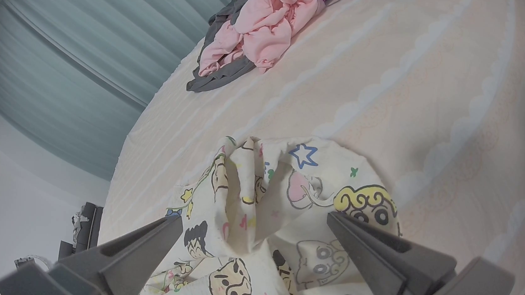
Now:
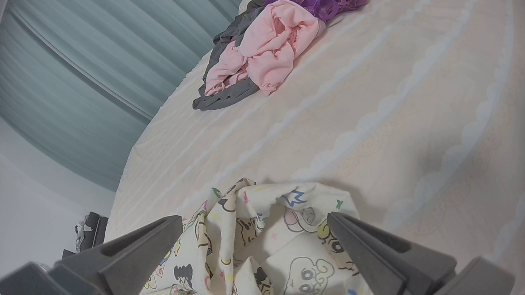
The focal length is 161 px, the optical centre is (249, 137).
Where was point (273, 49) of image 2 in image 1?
[270, 25]
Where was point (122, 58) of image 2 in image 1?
[116, 45]
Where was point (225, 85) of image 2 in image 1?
[220, 65]
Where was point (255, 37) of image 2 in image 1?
[251, 13]
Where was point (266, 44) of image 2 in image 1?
[262, 20]
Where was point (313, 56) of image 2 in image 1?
[312, 33]
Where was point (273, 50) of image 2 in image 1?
[270, 26]
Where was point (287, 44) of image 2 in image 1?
[284, 20]
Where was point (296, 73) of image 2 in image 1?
[294, 49]
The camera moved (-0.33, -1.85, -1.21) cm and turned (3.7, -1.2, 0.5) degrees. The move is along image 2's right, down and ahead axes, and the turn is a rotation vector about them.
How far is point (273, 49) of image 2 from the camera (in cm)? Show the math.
Match in image 1: (270, 25)
Lens distortion: too large to triangulate
Depth ≈ 25.0 cm
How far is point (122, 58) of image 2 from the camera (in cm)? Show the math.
Match in image 1: (116, 45)
Lens distortion: too large to triangulate
Depth ≈ 113.3 cm
